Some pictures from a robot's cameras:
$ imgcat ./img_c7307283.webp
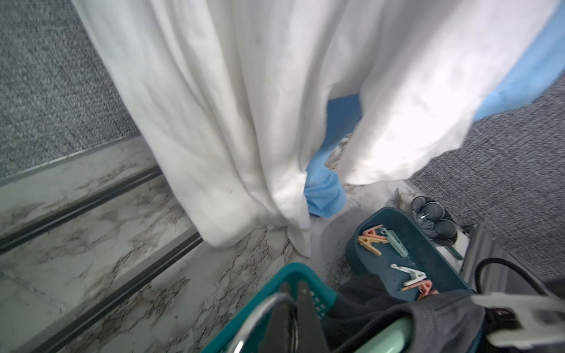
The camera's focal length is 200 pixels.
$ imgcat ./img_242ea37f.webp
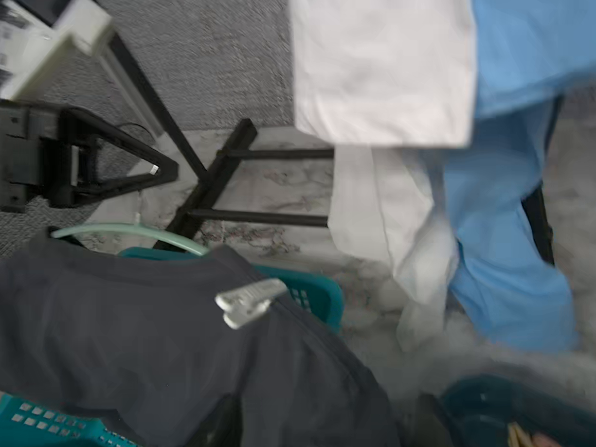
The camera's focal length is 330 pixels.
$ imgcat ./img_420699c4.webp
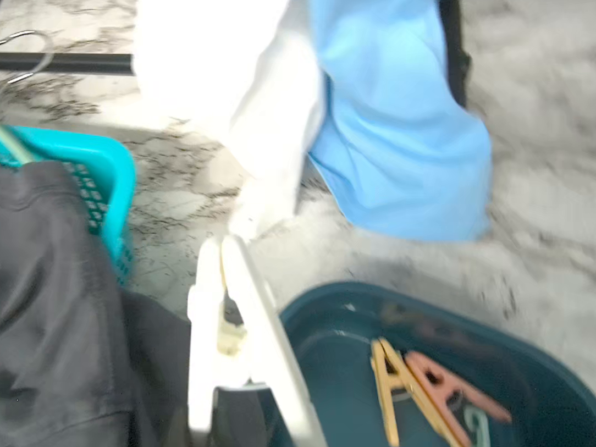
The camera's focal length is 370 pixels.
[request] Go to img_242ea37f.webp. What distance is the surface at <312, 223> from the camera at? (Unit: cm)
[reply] 55.6 centimeters.
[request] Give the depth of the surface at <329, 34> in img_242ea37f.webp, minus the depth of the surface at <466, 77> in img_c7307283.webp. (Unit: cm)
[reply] 4.2 centimeters.
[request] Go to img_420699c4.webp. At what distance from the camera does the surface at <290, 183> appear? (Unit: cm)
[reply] 28.6 centimeters.
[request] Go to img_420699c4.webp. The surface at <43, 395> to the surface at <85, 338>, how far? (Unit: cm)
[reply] 2.8 centimeters.
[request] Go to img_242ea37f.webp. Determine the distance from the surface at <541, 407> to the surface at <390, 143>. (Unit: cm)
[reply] 27.1 centimeters.
